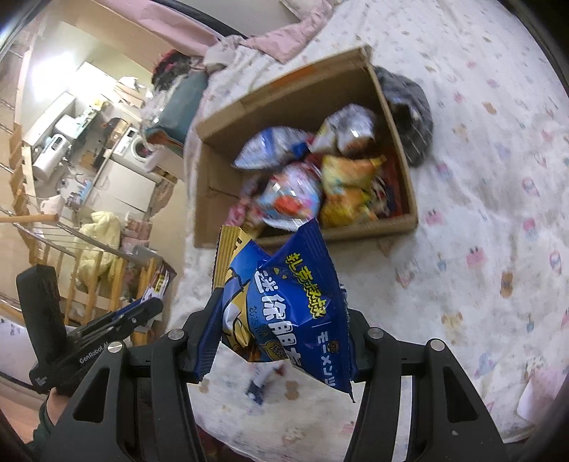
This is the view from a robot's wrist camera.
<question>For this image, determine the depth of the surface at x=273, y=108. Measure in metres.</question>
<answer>~0.262m.</answer>
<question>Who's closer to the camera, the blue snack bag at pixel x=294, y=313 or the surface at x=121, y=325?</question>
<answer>The blue snack bag at pixel x=294, y=313.</answer>
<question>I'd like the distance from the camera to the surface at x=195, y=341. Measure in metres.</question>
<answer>~0.074m.</answer>
